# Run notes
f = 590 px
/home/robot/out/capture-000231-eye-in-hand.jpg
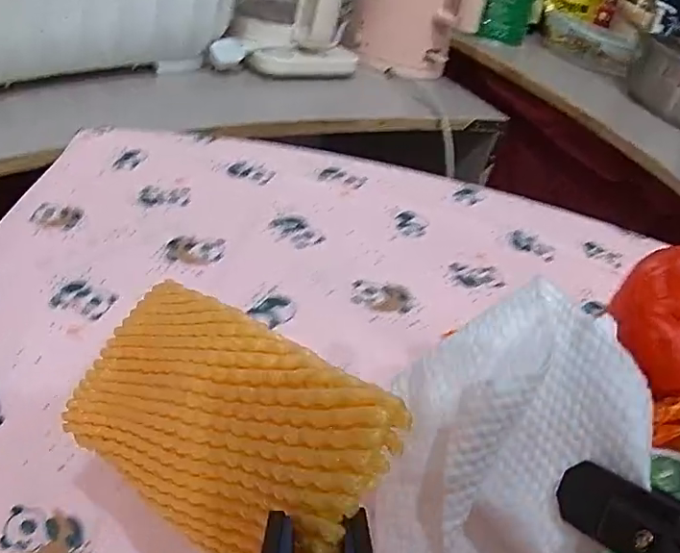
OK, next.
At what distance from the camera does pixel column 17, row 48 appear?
About 509 millimeters

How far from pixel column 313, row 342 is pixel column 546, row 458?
About 166 millimeters

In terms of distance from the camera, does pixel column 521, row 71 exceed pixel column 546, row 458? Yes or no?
Yes

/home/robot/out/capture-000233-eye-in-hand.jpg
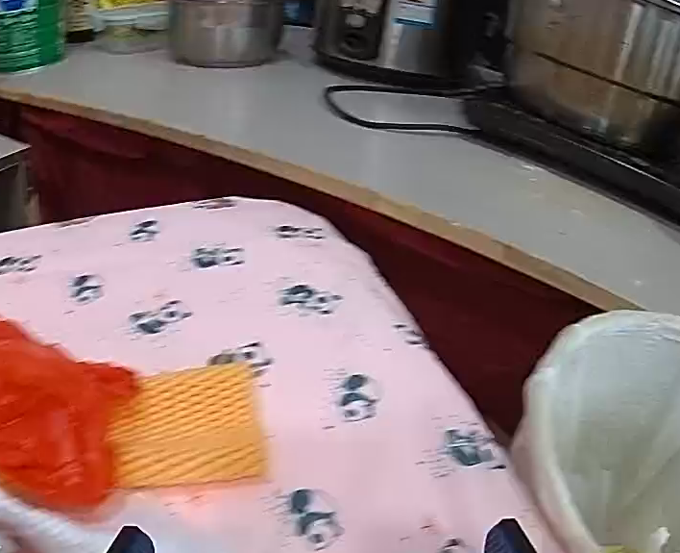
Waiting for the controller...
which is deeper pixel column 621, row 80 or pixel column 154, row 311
Pixel column 621, row 80

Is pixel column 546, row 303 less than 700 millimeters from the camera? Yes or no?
Yes

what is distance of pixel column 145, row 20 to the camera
About 823 millimeters

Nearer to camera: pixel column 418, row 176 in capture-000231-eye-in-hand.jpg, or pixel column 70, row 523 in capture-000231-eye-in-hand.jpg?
Pixel column 70, row 523 in capture-000231-eye-in-hand.jpg

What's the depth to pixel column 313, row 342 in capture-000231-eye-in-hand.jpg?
About 306 millimeters

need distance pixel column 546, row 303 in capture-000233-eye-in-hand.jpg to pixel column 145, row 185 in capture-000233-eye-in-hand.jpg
About 471 millimeters

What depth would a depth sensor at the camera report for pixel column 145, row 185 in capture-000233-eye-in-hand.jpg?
About 679 millimeters

